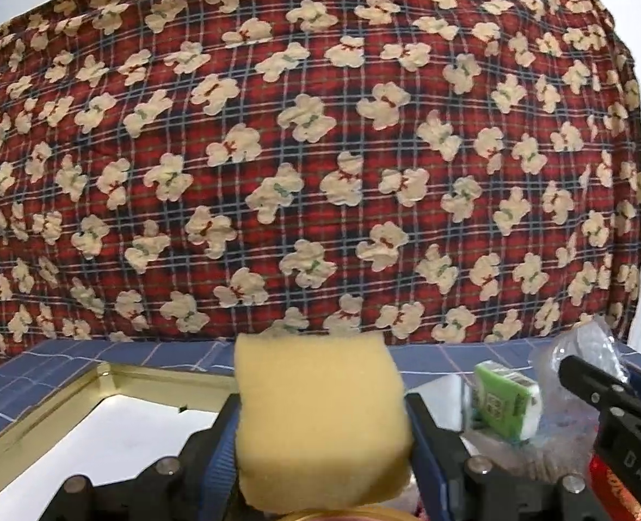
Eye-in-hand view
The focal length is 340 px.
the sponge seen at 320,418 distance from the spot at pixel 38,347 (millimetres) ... 622
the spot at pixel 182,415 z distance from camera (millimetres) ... 271
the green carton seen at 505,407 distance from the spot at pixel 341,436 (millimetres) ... 188
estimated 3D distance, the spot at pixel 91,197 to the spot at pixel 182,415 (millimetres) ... 371
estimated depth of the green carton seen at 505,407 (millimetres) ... 207
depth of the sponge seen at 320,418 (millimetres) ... 95
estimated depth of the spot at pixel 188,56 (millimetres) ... 429
